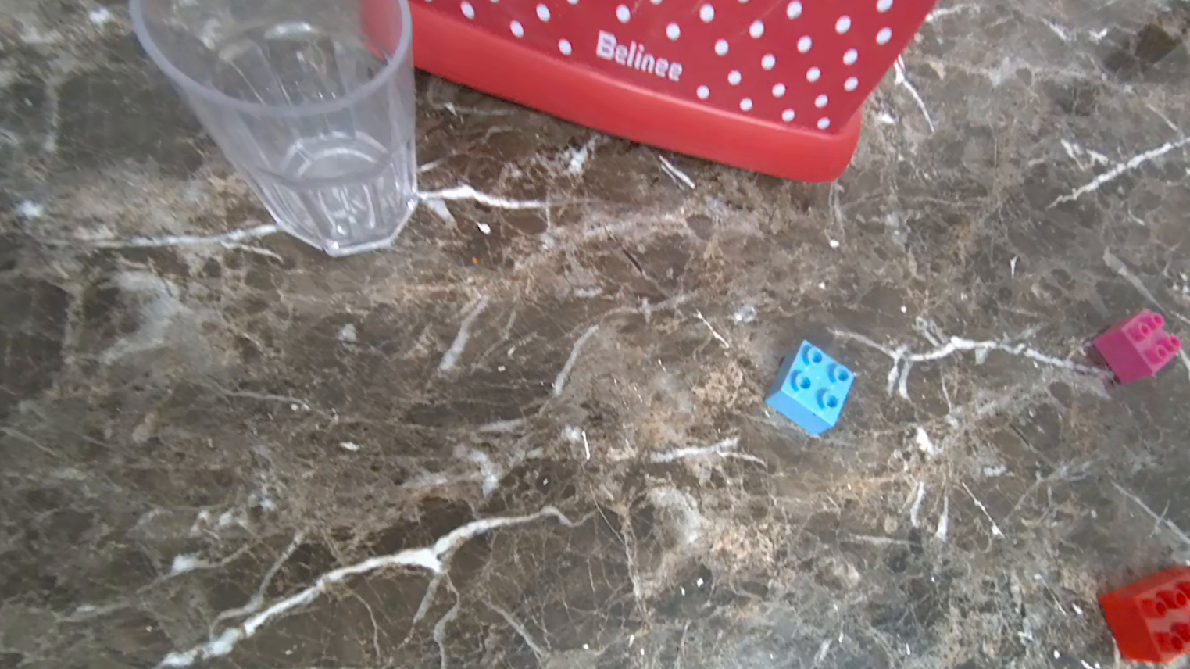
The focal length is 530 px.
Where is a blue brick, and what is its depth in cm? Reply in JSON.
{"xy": [809, 393], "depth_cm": 26.4}
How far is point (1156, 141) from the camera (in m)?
0.432
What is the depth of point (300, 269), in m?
0.244
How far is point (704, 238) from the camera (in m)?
0.301
